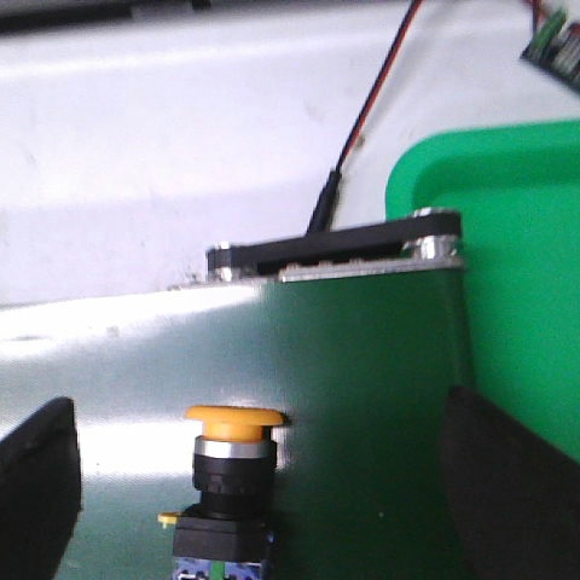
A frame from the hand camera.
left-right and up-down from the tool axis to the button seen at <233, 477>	Left by 1.2 centimeters; down by 7.6 centimeters.
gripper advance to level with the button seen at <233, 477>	8.2 centimeters.
